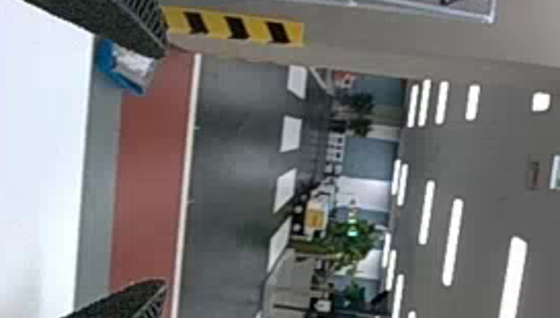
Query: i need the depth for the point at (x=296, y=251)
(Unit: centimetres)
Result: approximately 872.4cm
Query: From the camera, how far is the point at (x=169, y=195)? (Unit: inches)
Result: approximately 112.5in
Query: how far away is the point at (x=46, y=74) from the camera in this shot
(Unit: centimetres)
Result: approximately 45.7cm
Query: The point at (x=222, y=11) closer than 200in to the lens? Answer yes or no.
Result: yes
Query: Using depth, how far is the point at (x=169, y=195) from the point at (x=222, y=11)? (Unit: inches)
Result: approximately 50.0in
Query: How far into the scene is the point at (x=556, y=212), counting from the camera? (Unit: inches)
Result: approximately 122.9in
